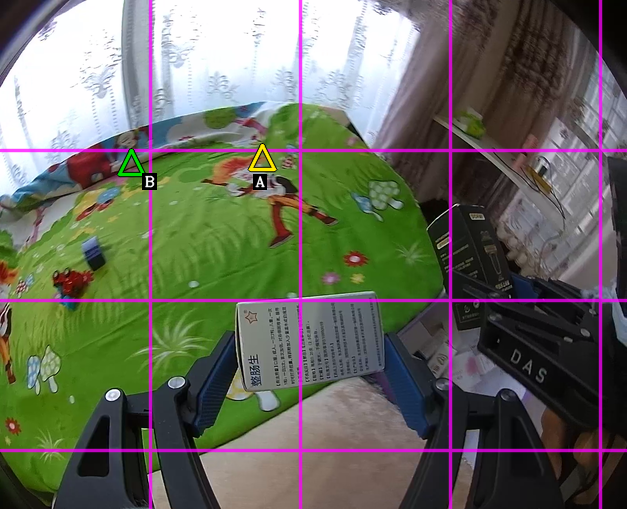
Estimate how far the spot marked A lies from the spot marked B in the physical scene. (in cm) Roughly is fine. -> Around 30 cm
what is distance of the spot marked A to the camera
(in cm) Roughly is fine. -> Around 46 cm
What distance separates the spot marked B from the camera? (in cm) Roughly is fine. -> Around 38 cm
